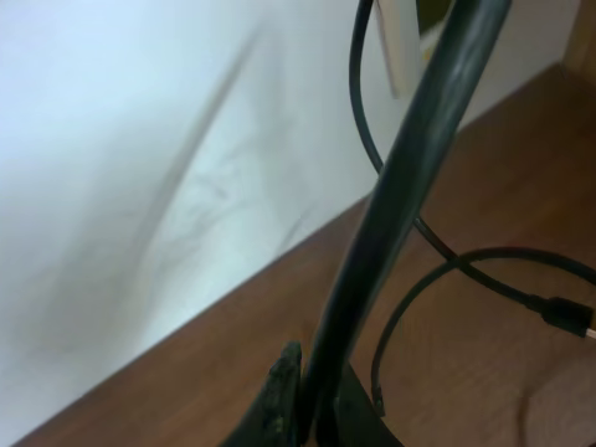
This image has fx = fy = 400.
**Camera-to-point column 99, row 337 range in cm? Answer in JSON.**
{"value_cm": 44.5}

**Tell me the distance between the camera and point column 263, row 37. (in cm) Answer in JSON.**
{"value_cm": 28.3}

**Compute the depth of point column 36, row 174 in camera coordinates. (in cm) Answer in JSON.**
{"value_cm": 27.7}

